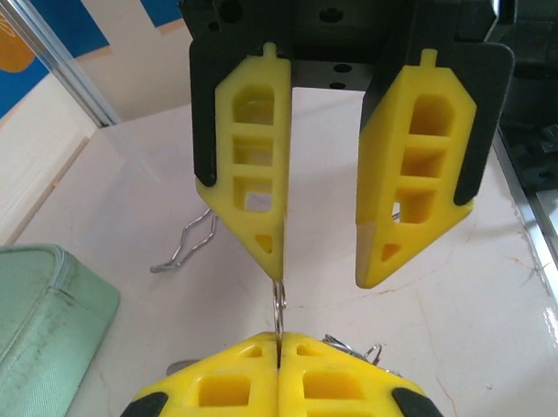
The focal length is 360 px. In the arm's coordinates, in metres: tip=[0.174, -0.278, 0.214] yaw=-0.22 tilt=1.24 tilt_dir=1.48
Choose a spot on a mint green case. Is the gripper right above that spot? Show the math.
Mint green case: at (49, 310)
Where the gripper would land: below the picture
Offset right in the picture ~ -0.269 m
Offset up in the picture ~ 0.127 m
Picture right, in the arm's axes = (cos(yaw), sin(yaw)) = (cos(-0.22), sin(-0.22)) = (0.976, -0.218)
Picture up, in the arm's axes = (-sin(yaw), cos(yaw)) = (0.218, 0.976)
Move = offset right * picture right + offset up * picture up = -0.269 * (0.976, -0.218) + 0.127 * (0.218, 0.976) = (-0.235, 0.183) m
Goal = tip + move = (0.174, -0.278) + (-0.235, 0.183) = (-0.061, -0.095) m
Distance to move = sqrt((-0.235)**2 + 0.183**2) = 0.298 m
Lined up (within 0.02 m)? 0.298 >= 0.02, so no
